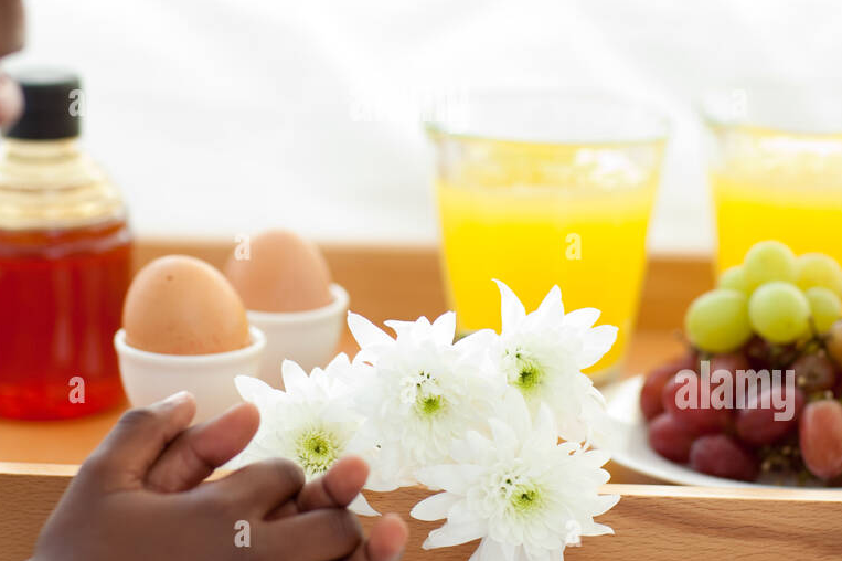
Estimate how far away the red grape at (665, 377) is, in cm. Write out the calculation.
Edge pixels: (692, 353), (644, 419)
Real size ~ 4.1 cm
Apparent size = sqrt((692 - 644)**2 + (419 - 353)**2) = 82 px
Focal length ~ 1550 px
Distance = focal length * real size / apparent size = 1550 * 4.1 / 82 = 77.5 cm
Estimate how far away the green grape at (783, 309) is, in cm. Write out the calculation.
Edge pixels: (779, 281), (779, 345)
Real size ~ 3.1 cm
Apparent size = 345 - 281 = 64 px
Distance = focal length * real size / apparent size = 1550 * 3.1 / 64 = 75.1 cm
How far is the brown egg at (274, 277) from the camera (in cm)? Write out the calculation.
Edge pixels: (227, 272), (329, 271)
Real size ~ 5.6 cm
Apparent size = sqrt((329 - 227)**2 + (272 - 271)**2) = 102 px
Distance = focal length * real size / apparent size = 1550 * 5.6 / 102 = 85.1 cm
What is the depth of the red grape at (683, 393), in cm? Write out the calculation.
Edge pixels: (681, 369), (680, 413)
Real size ~ 2.1 cm
Apparent size = sqrt((681 - 680)**2 + (413 - 369)**2) = 44 px
Distance = focal length * real size / apparent size = 1550 * 2.1 / 44 = 74.0 cm
